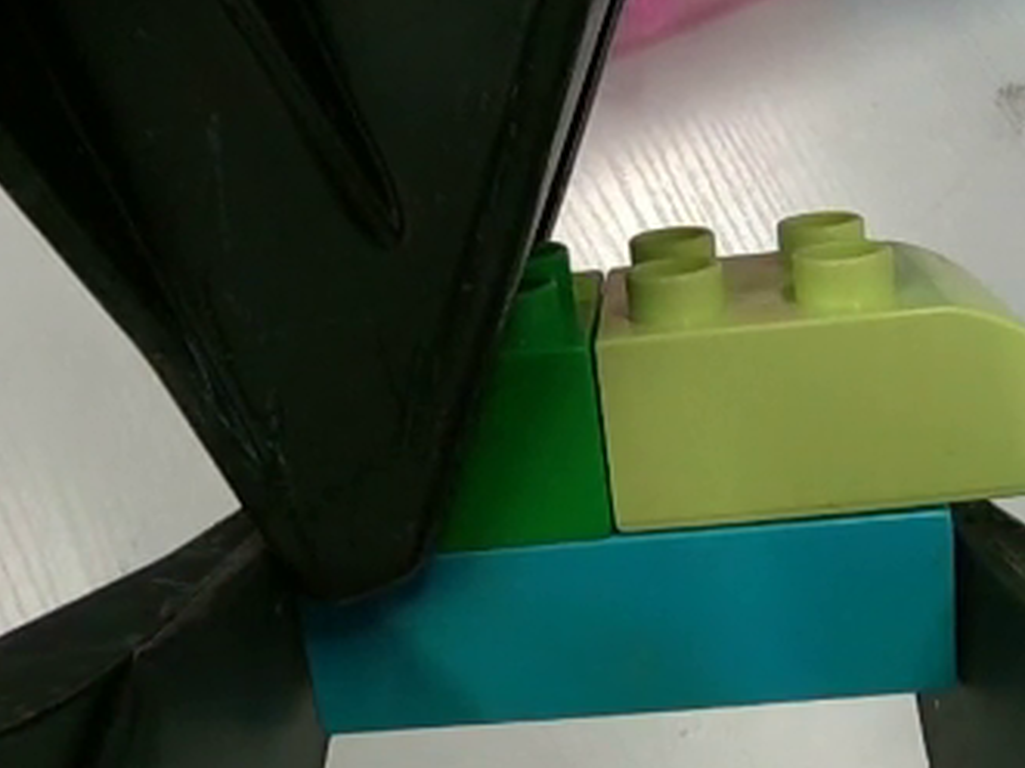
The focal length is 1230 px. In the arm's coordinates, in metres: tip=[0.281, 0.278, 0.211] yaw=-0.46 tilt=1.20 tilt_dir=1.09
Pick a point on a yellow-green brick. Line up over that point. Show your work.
Yellow-green brick: pixel (837, 373)
Spot straight below the gripper: (624, 494)
Error right in the image ≈ 0.018 m
Error up in the image ≈ 0.004 m
Image right, in the arm's axes = (cos(yaw), sin(yaw)) = (cos(-0.46), sin(-0.46)) = (0.896, -0.444)
Image up, in the arm's axes = (-sin(yaw), cos(yaw)) = (0.444, 0.896)
Move = error right * image right + error up * image up = 0.018 * (0.896, -0.444) + 0.004 * (0.444, 0.896) = (0.018, -0.004) m
Target = tip + move = (0.281, 0.278) + (0.018, -0.004) = (0.299, 0.274) m
Distance to move = sqrt(0.018^2 + (-0.004)^2) = 0.018 m
Lined up before moving (within 0.02 m)? 0.018 < 0.02, so yes
